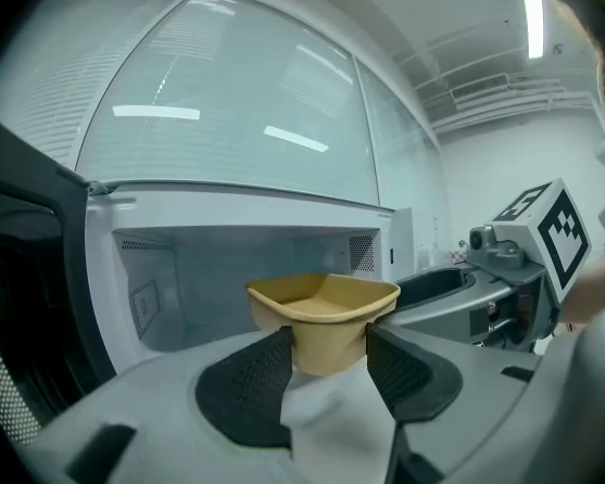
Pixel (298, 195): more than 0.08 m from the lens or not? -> yes
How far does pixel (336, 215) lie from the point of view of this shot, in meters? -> 0.173
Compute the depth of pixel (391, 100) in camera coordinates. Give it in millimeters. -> 1027
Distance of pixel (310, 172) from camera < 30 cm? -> no
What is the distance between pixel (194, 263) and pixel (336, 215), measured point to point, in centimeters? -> 31.4
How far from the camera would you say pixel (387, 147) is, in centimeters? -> 85.7
